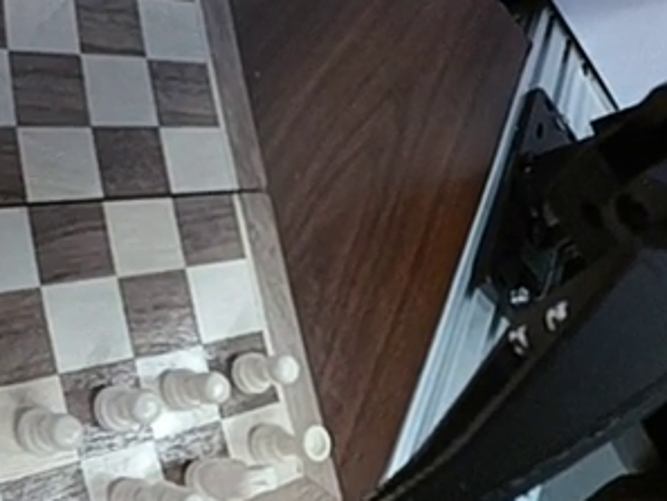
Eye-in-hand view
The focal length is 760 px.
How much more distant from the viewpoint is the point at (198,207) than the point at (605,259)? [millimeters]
190 millimetres
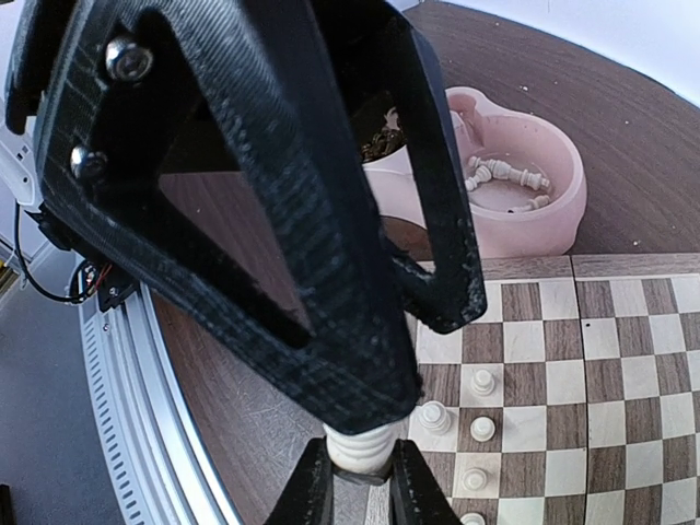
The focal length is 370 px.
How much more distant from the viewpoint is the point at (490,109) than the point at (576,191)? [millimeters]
73 millimetres
